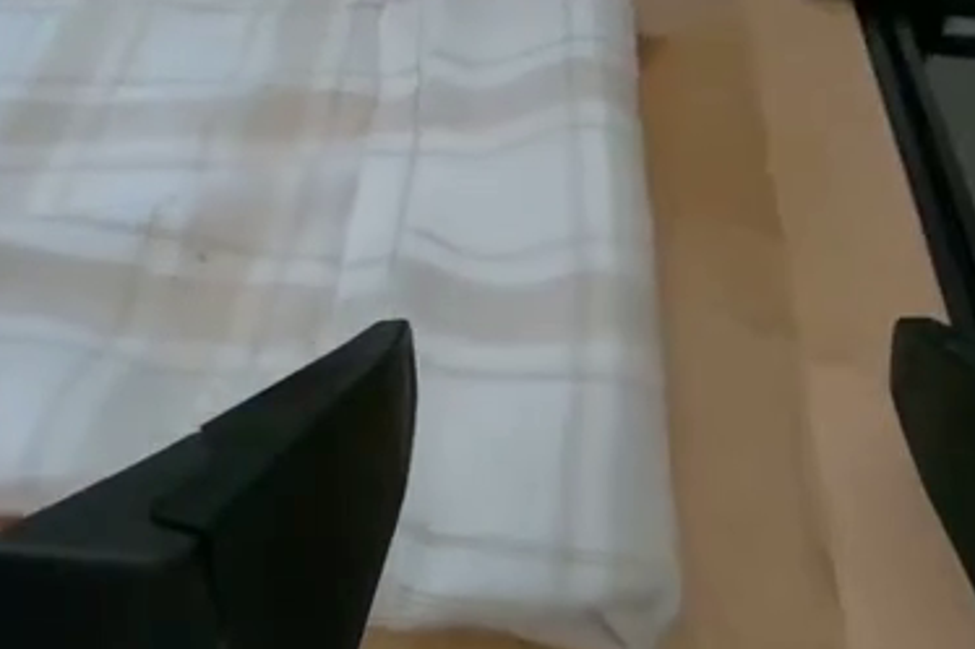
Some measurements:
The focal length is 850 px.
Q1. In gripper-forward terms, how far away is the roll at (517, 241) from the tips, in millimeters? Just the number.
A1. 104

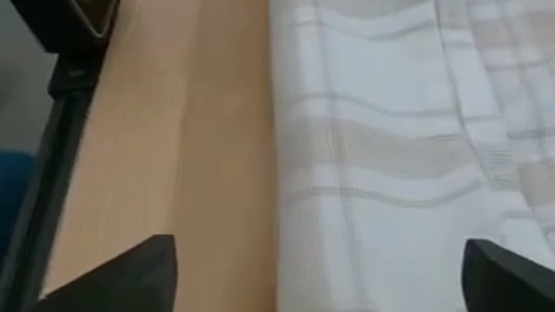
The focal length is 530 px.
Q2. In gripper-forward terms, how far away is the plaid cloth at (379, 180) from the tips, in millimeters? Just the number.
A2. 67

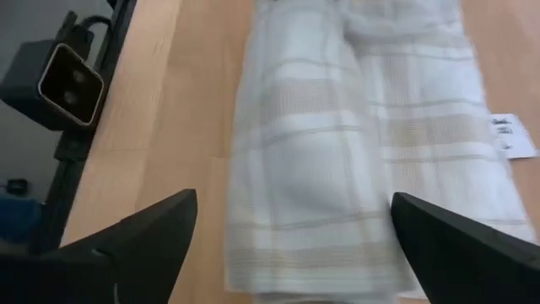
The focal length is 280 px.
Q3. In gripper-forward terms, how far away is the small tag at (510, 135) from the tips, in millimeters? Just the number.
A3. 84

